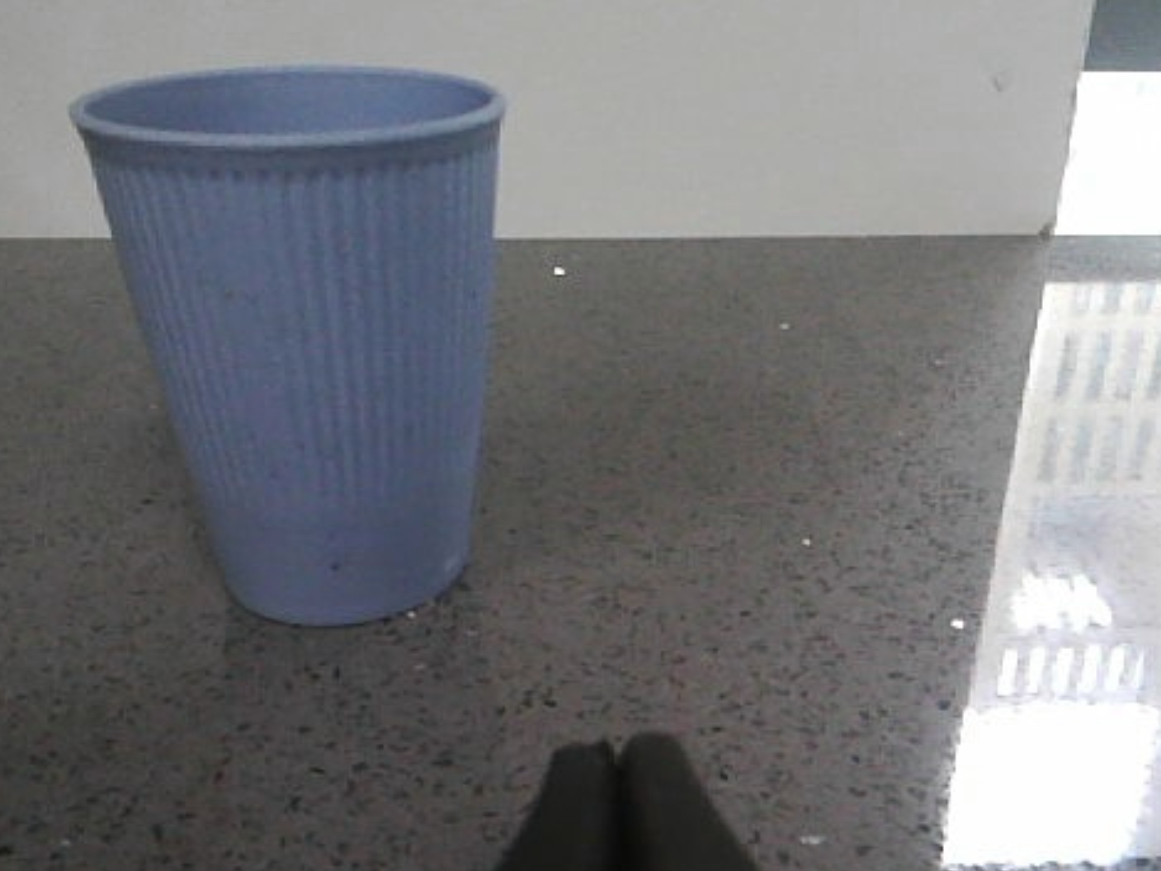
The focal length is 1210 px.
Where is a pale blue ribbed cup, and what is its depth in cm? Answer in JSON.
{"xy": [303, 342], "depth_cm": 22.6}
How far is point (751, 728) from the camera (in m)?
0.238
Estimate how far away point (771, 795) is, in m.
0.221
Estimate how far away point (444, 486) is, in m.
0.262
